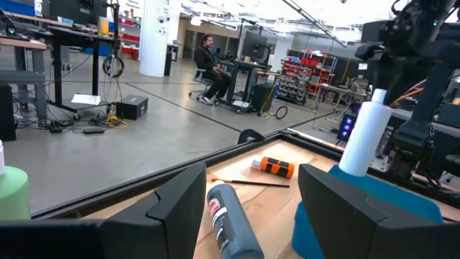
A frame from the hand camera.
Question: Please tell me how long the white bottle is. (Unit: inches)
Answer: 6.4

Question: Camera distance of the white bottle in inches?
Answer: 16.4

